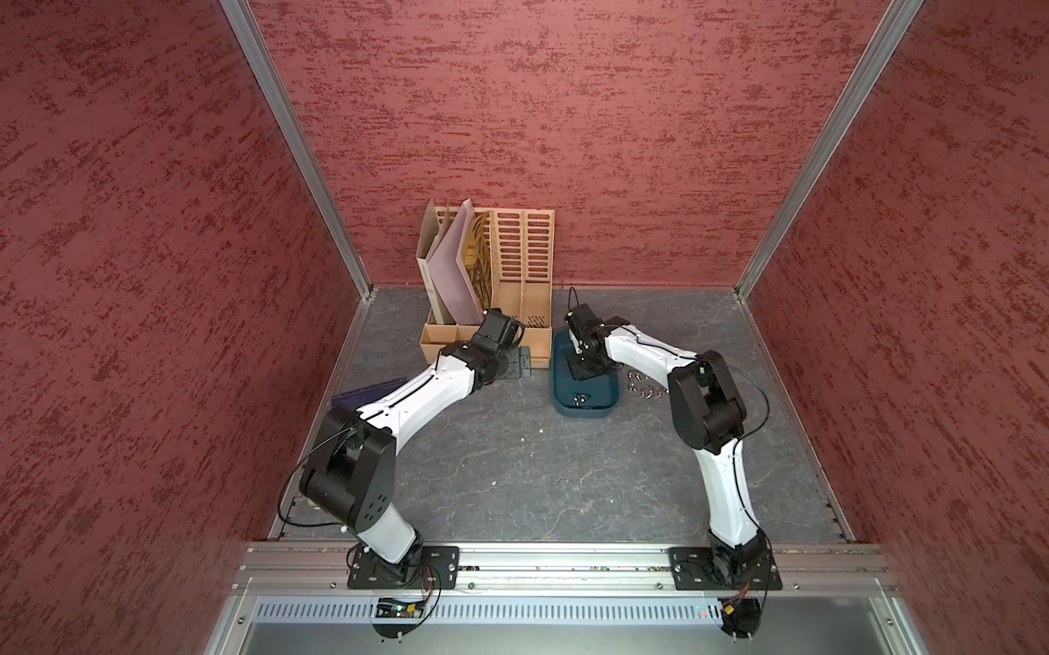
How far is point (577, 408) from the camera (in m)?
0.964
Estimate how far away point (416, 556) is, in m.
0.667
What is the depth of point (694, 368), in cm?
61.2
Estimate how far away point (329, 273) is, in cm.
106.6
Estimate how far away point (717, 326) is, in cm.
114.5
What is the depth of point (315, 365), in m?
1.017
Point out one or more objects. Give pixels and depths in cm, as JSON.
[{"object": "beige plastic file organizer", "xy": [507, 256], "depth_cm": 117.8}, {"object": "brown cardboard folder", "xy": [432, 227], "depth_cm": 98.5}, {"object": "pink paper folder", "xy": [459, 296], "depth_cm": 102.4}, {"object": "pile of silver wing nuts", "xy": [577, 399], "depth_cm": 97.9}, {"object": "patterned gold black booklet", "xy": [478, 255], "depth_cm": 103.3}, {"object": "aluminium front rail", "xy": [484, 567], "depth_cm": 77.7}]
